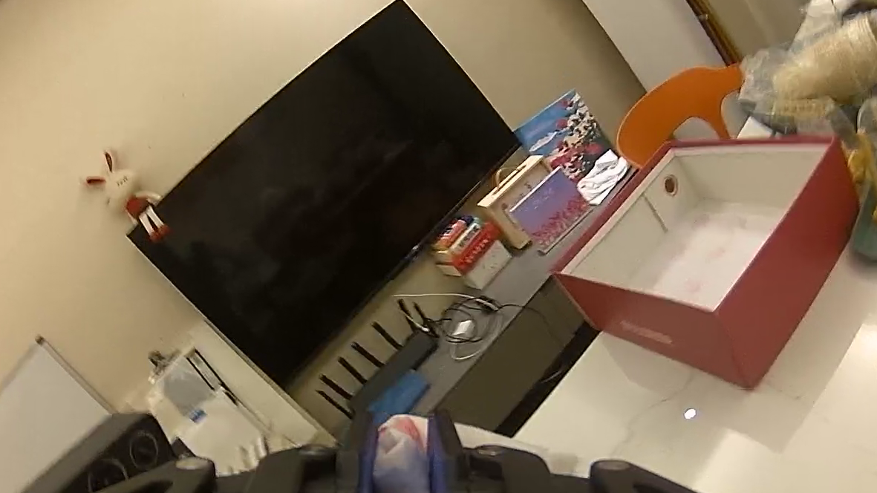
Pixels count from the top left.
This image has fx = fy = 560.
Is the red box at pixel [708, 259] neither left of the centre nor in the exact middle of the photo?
Yes
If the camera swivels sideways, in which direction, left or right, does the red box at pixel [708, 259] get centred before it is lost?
Right
